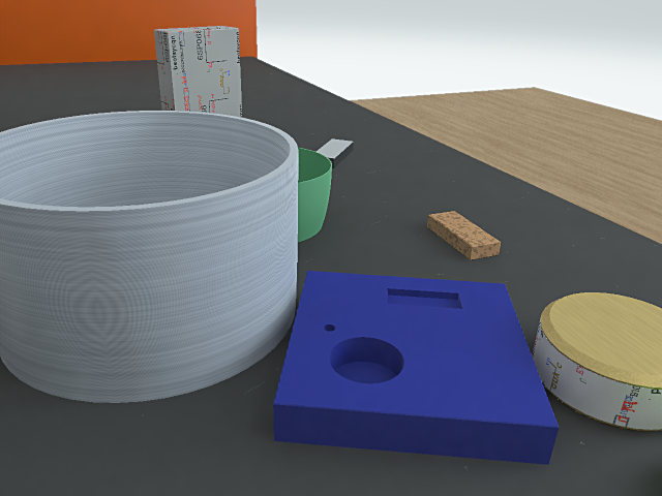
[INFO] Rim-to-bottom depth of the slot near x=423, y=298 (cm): 0.5
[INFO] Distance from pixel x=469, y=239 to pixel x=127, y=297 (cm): 27.9
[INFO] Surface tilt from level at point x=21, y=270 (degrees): 89
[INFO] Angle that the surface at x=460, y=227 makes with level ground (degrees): 0
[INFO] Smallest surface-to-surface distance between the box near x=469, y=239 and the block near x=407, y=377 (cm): 7.5
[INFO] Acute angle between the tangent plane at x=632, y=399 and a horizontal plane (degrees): 90
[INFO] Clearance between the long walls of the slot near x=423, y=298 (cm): 1.8
